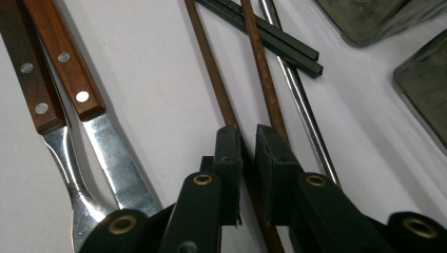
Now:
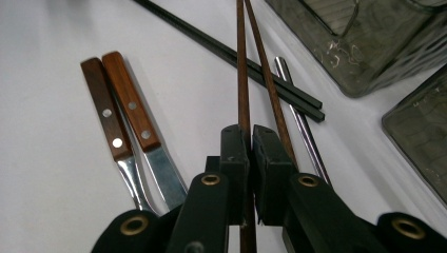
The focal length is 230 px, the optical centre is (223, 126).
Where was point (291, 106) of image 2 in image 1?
[279, 58]
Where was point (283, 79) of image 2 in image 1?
[269, 23]
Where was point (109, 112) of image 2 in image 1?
[30, 66]
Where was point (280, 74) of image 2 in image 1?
[266, 16]
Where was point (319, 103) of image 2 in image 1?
[316, 54]
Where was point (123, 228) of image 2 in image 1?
on the gripper
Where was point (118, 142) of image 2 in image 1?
[43, 109]
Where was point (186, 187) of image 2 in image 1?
[139, 166]
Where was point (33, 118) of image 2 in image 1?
out of view
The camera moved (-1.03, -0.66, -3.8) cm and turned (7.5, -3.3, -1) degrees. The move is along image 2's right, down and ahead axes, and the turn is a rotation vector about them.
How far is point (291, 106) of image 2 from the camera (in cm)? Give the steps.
Match in image 1: (279, 58)
Lens distortion: small
With the camera's turn undone = (279, 58) rotated by (-7.5, 3.3, 1) degrees = (292, 90)
Shift in y = 90 - 106 = -16 px
Pixels from centre = 90 - 126 = -36 px
Depth = (focal length · move down - pixels from centre · move ahead) / shift = (230 · (-0.66) - (-36) · (-3.8)) / (-16) = (-151.8 - 136.8) / (-16) = -288.6 / (-16) = 18.0 cm
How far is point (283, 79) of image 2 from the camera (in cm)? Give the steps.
Match in image 1: (269, 23)
Lens distortion: small
With the camera's turn undone = (269, 23) rotated by (-7.5, 3.3, 1) degrees = (282, 57)
Shift in y = 57 - 79 = -22 px
Pixels from centre = 57 - 126 = -69 px
Depth = (focal length · move down - pixels from centre · move ahead) / shift = (230 · (-0.66) - (-69) · (-3.8)) / (-22) = (-151.8 - 262.2) / (-22) = -414 / (-22) = 18.8 cm
